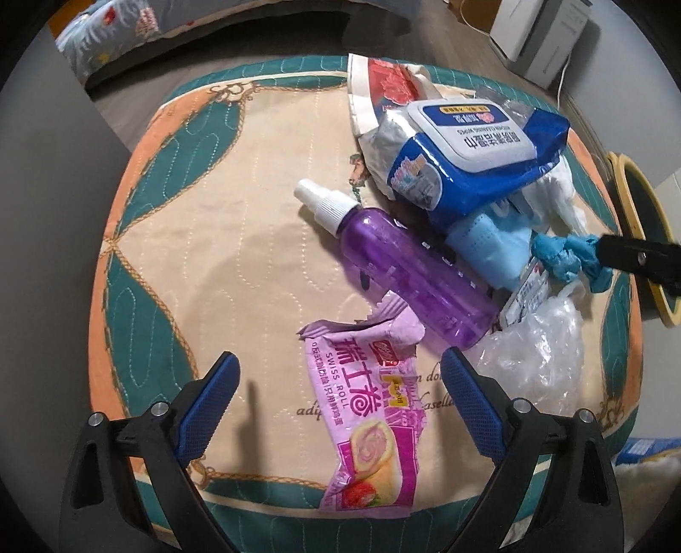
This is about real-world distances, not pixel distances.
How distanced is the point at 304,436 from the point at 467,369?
88 mm

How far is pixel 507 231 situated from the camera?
5.06 inches

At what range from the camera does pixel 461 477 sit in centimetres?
10.8

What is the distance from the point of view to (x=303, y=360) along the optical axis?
0.131m

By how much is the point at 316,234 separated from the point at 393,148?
0.067 metres

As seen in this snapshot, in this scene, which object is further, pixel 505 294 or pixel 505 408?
pixel 505 294

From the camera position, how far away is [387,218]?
0.129 meters

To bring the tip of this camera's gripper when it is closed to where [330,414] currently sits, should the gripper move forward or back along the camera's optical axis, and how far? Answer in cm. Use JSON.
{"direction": "back", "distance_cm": 2.5}

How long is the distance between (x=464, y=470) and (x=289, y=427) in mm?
105

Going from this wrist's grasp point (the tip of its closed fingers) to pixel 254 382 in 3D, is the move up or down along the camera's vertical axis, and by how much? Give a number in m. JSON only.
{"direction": "down", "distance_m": 0.019}

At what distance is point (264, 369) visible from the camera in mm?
129

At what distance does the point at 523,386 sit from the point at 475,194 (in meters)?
0.091

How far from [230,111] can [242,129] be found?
30 mm

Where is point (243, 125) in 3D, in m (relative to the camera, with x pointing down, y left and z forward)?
(-0.124, 0.079, 0.173)

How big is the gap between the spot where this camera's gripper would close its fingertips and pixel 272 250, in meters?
0.067

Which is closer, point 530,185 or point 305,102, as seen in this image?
point 530,185

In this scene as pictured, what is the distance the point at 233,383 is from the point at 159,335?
0.071 metres

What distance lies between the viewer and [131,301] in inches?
5.18

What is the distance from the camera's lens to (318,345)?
11.6 centimetres

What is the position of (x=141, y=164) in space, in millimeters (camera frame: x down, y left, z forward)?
(-99, 171, 159)

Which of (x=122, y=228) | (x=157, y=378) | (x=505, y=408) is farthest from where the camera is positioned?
(x=122, y=228)

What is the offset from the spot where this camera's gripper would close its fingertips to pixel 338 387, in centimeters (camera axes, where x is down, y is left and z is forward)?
(1.2, 0.1, -2.1)

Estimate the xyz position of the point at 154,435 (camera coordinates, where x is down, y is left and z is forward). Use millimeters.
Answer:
(44, 53, 50)

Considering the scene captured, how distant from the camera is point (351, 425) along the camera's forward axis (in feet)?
0.339

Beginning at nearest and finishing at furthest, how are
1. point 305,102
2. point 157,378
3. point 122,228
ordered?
point 157,378 < point 122,228 < point 305,102

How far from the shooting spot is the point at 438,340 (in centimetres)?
13.4

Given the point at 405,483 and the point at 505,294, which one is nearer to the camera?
the point at 405,483
